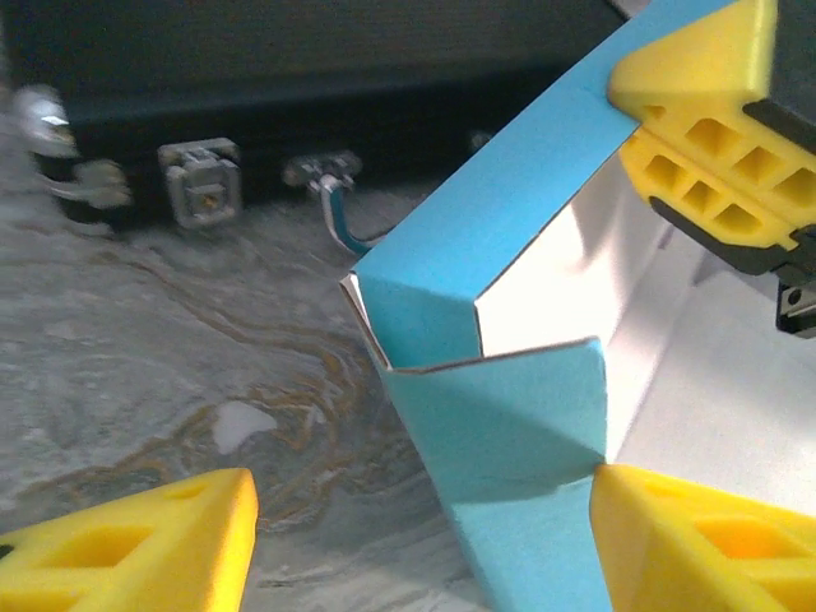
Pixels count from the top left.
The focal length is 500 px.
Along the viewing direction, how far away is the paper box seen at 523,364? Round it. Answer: The distance between the camera and the paper box comes out to 8 centimetres.
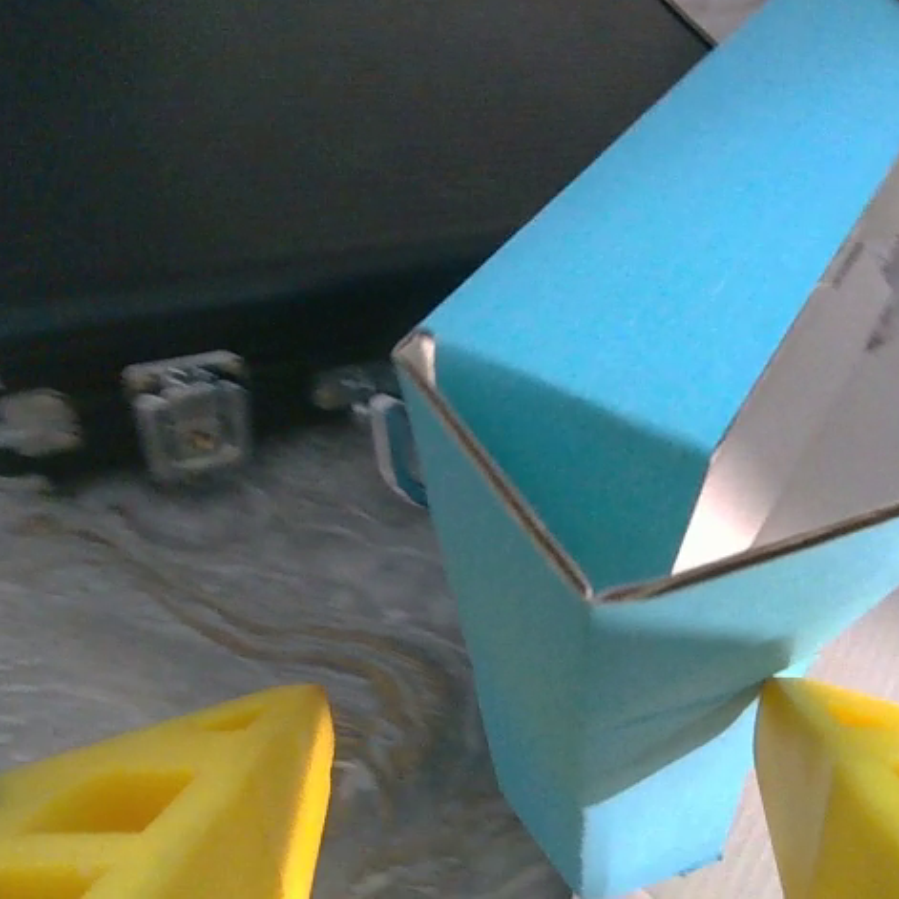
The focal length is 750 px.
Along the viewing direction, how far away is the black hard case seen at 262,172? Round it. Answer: The distance between the camera and the black hard case comes out to 20 centimetres.
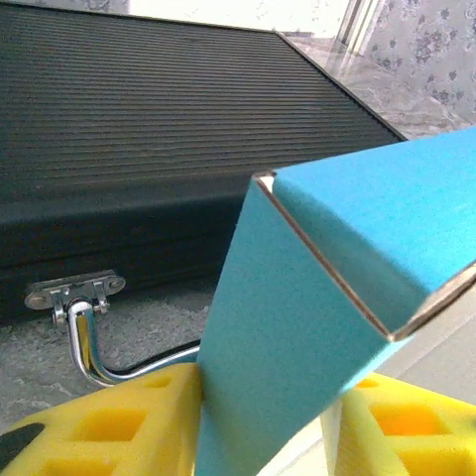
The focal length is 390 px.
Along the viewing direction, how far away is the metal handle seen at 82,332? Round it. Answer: The distance between the camera and the metal handle seen at 82,332 comes out to 14 centimetres.
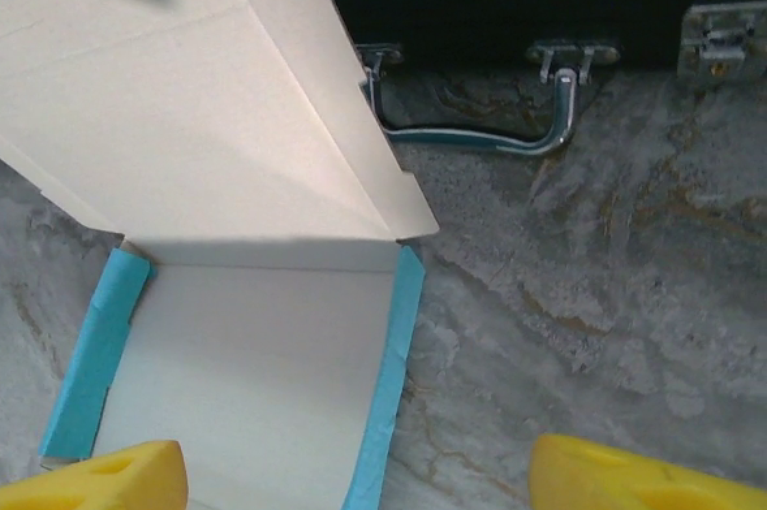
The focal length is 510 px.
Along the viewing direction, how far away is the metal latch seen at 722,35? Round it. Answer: The distance between the camera and the metal latch seen at 722,35 comes out to 17 centimetres.
